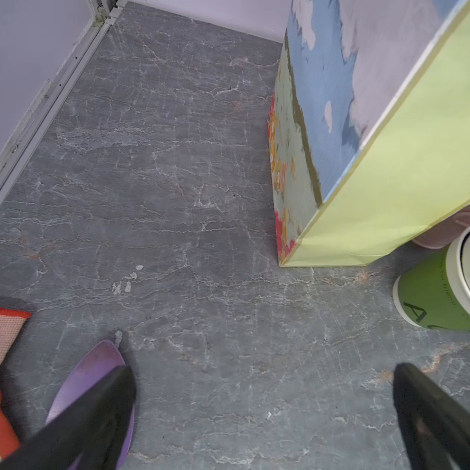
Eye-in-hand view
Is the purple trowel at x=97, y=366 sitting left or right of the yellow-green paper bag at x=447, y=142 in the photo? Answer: left
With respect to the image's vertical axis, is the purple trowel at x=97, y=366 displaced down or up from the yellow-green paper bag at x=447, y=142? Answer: down
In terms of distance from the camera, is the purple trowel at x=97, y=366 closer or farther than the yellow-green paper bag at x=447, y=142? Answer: farther
